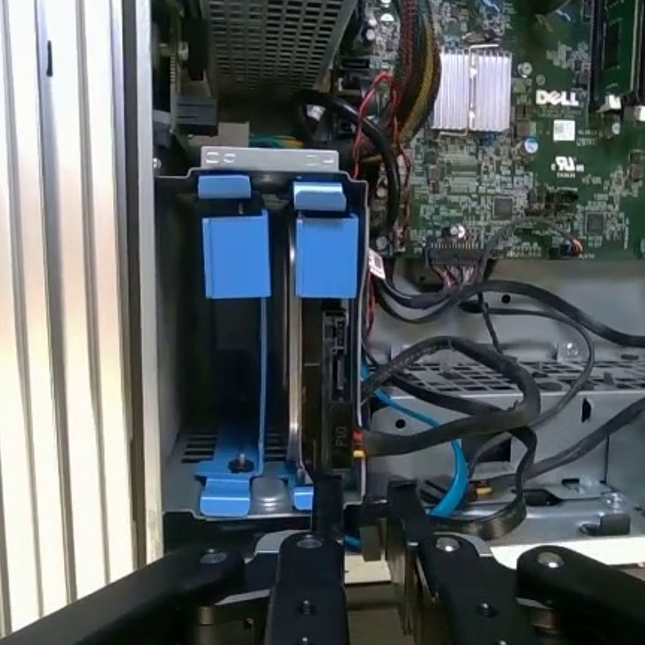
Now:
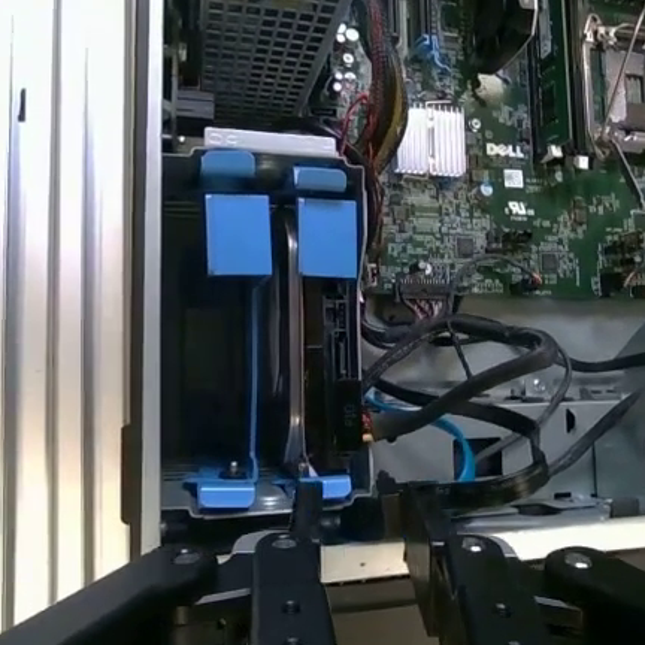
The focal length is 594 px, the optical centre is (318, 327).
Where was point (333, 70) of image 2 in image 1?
[366, 16]
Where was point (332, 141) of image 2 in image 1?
[334, 153]
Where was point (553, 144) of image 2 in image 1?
[611, 93]
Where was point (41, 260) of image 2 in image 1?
[75, 222]
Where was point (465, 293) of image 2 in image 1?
[499, 257]
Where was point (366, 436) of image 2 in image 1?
[357, 453]
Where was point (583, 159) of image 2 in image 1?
out of view
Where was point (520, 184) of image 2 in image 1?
[571, 136]
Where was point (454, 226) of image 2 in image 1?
[493, 185]
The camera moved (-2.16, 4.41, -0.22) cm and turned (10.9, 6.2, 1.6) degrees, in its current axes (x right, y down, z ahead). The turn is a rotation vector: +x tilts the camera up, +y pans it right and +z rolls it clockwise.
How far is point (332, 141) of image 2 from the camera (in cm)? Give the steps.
Match in image 1: (334, 153)
Lens distortion: small
With the camera's turn undone = (334, 153) rotated by (-10.9, -6.2, -1.6) degrees = (267, 271)
Disparity in y = 271 - 141 = 130 px
Pixels from centre = 271 - 327 = -56 px
Depth = (focal length * move down - pixels from centre * move ahead) / disparity = (594 * 4.41 - (-56) * (-0.22)) / 130 = (2619.54 - 12.32) / 130 = 2607.22 / 130 = 20.1 cm
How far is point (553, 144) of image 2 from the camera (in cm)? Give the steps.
Match in image 1: (611, 93)
Lens distortion: small
With the camera's turn undone = (611, 93) rotated by (-10.9, -6.2, -1.6) degrees = (517, 217)
Disparity in y = 217 - 144 = 73 px
Pixels from centre = 217 - 327 = -110 px
Depth = (focal length * move down - pixels from centre * move ahead) / disparity = (594 * 4.41 - (-110) * (-0.22)) / 73 = (2619.54 - 24.2) / 73 = 2595.34 / 73 = 35.6 cm
